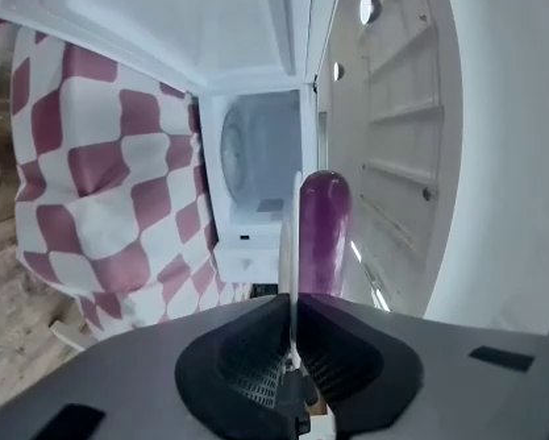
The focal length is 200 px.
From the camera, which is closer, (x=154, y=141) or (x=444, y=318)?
(x=154, y=141)

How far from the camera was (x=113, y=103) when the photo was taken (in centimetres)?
17.9

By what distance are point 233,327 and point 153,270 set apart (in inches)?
10.00

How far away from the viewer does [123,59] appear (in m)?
0.164

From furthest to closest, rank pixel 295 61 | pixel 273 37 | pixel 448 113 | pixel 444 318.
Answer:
pixel 444 318 → pixel 448 113 → pixel 295 61 → pixel 273 37

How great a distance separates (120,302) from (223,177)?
0.969 ft

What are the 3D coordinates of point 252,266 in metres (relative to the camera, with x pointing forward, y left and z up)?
(0.446, 0.050, -0.105)

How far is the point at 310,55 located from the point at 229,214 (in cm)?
35.1

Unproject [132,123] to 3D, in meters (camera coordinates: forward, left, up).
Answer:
(0.214, 0.190, 0.121)

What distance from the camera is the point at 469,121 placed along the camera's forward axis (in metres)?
0.899

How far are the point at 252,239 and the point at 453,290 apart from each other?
2.105 meters

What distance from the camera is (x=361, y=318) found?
0.076 m

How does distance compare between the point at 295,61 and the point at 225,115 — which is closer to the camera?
the point at 295,61

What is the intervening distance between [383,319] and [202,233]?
0.399 meters

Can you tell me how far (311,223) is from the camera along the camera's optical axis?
0.133m

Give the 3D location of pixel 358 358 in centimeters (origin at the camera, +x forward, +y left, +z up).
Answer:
(6.5, -3.1, -5.4)

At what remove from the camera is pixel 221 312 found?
87mm

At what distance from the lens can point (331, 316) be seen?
8.3cm

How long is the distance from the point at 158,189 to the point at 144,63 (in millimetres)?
178

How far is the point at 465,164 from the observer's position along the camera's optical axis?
40.10 inches

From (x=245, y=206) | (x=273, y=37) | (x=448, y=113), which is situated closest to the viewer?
(x=273, y=37)

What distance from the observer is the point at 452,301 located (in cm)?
150.0

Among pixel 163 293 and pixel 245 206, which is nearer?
pixel 163 293
